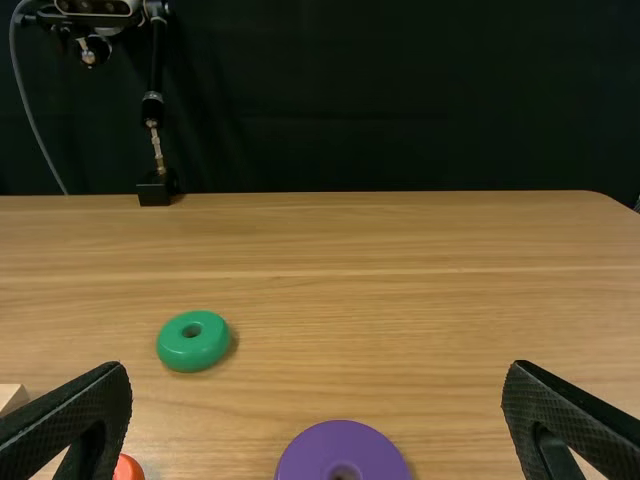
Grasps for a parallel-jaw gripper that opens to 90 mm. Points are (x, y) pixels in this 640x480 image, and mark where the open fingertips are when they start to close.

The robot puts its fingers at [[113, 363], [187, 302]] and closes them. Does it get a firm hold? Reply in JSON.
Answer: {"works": false, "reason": "misses"}

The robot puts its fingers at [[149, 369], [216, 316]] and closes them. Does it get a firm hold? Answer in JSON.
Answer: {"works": true}

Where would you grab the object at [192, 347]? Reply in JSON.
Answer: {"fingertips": [[145, 360], [242, 333]]}

